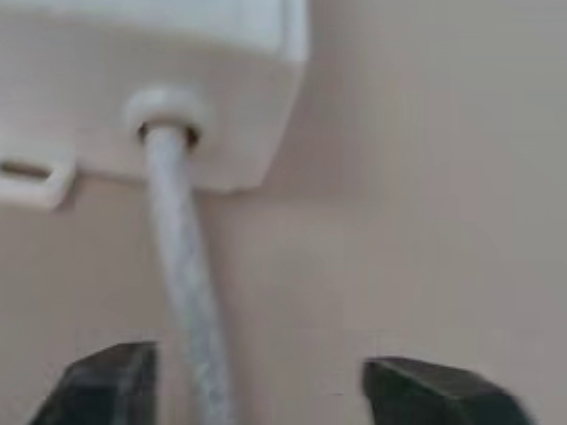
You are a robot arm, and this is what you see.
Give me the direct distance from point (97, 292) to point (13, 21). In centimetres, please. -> I'd say 4.5 cm.
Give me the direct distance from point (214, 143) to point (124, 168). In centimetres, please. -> I'd say 1.7 cm.
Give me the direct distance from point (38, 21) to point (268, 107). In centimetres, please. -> I'd say 3.9 cm.
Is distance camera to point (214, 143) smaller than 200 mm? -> Yes.
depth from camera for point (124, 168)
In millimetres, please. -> 144 mm from the camera.
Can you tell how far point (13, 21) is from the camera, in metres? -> 0.122 m or so.
